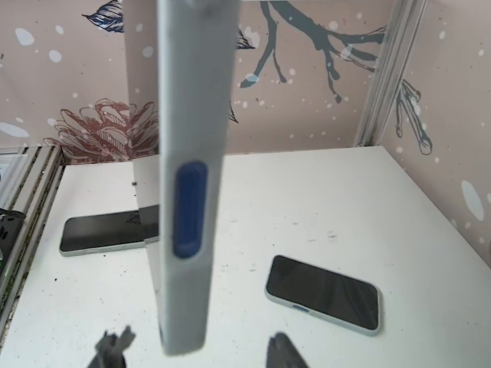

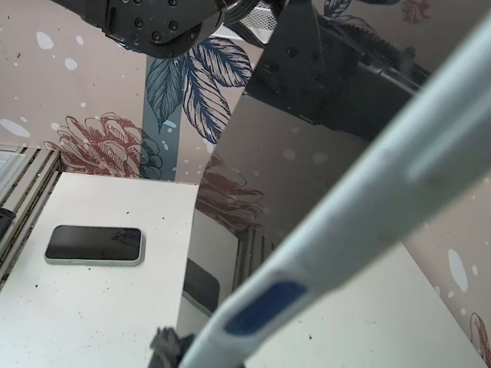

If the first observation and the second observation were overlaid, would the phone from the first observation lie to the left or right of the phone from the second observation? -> right
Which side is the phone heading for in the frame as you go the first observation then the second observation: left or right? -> left
